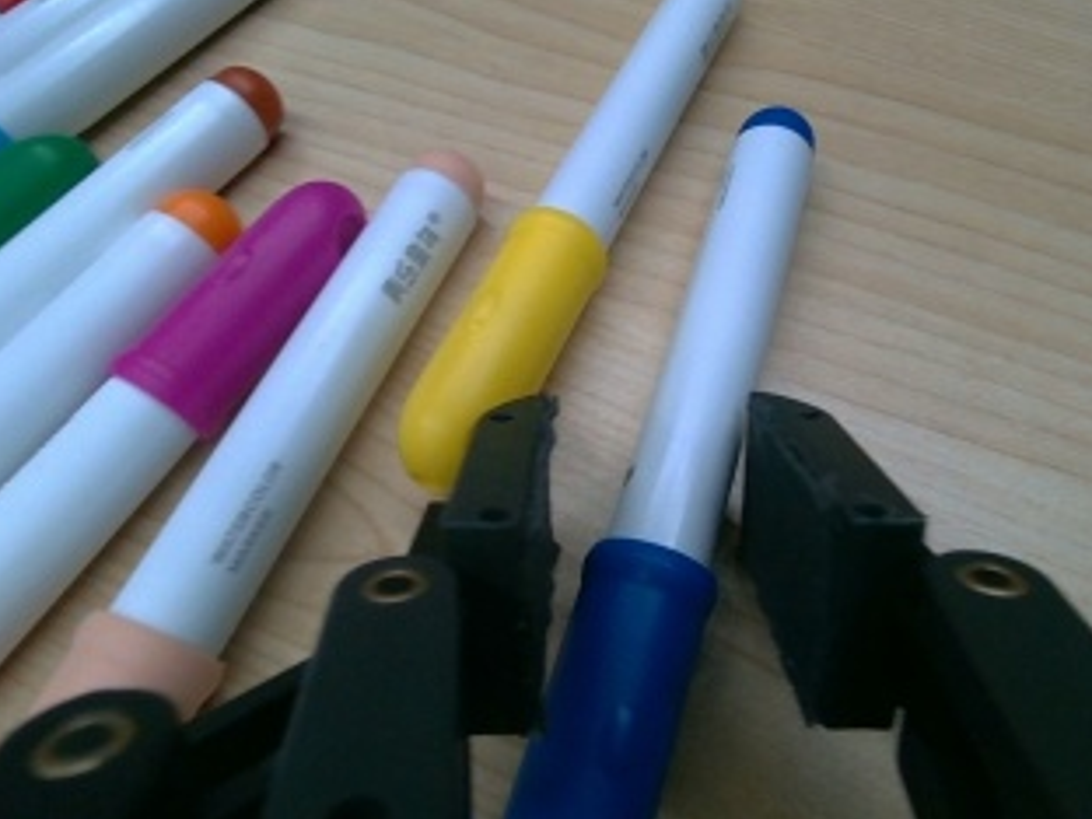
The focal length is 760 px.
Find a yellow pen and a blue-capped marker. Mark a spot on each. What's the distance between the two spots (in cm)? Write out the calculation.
Yellow pen: at (491, 358), depth ≈ 9.9 cm
Blue-capped marker: at (596, 761), depth ≈ 7.5 cm
Offset across the image ≈ 4.3 cm
Depth offset = 9.9 - 7.5 = 2.4 cm
Distance = √(offset across the image² + depth offset²) = √(4.3² + 2.4²) = 4.9 cm
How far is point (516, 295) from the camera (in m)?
0.114
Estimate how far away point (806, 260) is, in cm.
13.8
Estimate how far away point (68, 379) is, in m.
0.112
